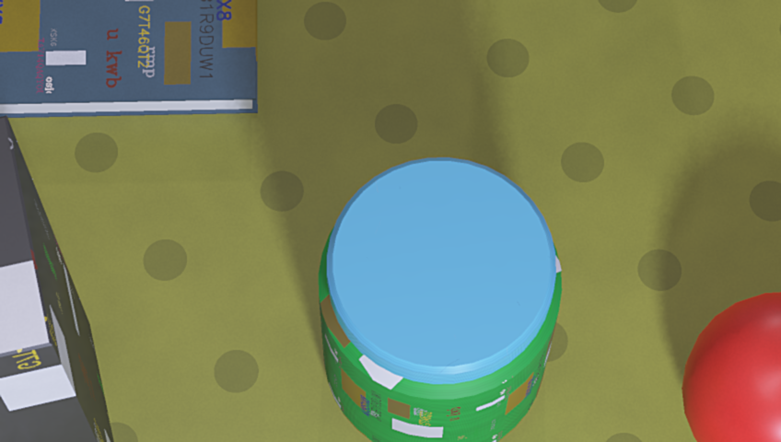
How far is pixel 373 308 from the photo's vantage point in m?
0.74

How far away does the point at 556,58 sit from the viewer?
88.6cm

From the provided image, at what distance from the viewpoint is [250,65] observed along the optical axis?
0.87 m

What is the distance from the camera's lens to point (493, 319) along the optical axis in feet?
2.42

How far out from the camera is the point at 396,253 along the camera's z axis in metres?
0.74

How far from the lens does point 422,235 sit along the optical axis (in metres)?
0.75

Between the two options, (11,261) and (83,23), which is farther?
(83,23)

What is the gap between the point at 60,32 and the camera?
2.866 feet

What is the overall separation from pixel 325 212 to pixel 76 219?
0.308 ft

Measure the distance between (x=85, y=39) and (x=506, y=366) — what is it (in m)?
0.23

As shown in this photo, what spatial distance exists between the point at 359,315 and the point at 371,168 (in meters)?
0.14

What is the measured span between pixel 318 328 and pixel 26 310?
224 mm

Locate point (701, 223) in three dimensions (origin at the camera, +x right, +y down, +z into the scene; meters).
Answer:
(0.117, 0.001, 0.863)

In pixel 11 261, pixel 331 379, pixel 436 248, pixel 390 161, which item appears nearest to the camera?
pixel 11 261

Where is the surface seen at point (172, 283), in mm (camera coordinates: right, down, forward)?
(-81, 23, 854)

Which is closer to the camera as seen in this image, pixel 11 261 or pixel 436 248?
pixel 11 261

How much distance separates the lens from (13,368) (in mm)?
647
